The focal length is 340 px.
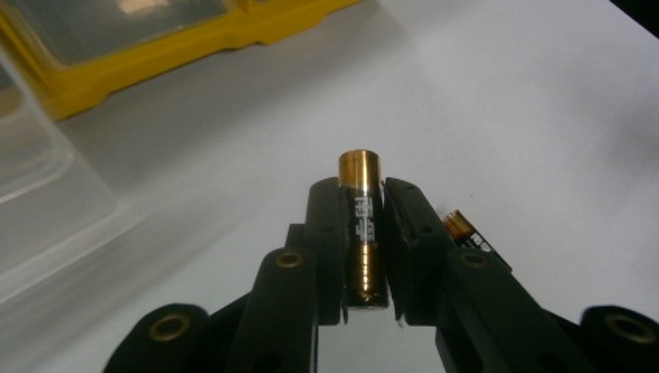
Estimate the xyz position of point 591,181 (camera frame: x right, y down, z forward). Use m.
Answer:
(0.216, -0.004, 0.273)

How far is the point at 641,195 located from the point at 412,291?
1.050ft

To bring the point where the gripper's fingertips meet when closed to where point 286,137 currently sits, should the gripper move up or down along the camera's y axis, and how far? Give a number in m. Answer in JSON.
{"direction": "up", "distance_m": 0.038}

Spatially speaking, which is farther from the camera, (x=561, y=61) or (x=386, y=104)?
(x=561, y=61)

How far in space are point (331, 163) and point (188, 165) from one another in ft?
0.285

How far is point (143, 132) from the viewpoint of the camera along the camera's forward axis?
0.195 m

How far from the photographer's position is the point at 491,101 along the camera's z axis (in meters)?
0.281

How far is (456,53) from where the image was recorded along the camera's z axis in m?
0.294

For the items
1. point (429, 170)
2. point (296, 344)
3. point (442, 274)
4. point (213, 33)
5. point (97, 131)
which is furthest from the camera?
point (429, 170)

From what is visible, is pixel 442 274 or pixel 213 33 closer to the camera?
pixel 442 274

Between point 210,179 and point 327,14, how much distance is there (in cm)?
17.1

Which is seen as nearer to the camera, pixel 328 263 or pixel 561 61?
pixel 328 263

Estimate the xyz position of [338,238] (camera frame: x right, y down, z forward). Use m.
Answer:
(0.002, 0.012, 0.075)

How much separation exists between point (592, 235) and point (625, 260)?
2.9 cm

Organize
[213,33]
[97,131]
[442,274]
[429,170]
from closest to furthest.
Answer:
[442,274] → [97,131] → [213,33] → [429,170]

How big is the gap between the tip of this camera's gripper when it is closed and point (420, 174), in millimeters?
133

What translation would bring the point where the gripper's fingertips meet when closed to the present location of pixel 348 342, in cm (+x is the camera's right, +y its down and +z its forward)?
(0.1, 7.7, 6.6)

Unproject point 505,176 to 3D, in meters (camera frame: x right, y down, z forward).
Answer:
(0.134, -0.007, 0.251)

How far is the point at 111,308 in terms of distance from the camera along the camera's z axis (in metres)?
0.158

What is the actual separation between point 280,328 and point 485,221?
0.212 meters

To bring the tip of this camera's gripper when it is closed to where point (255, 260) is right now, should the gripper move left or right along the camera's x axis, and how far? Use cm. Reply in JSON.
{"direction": "left", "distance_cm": 5.0}

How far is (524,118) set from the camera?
28.2 cm

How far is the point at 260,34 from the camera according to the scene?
230 mm

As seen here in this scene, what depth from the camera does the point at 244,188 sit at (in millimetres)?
198

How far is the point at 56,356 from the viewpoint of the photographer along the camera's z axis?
0.146 metres

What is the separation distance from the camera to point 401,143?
0.240 m

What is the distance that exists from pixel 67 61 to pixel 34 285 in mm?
113
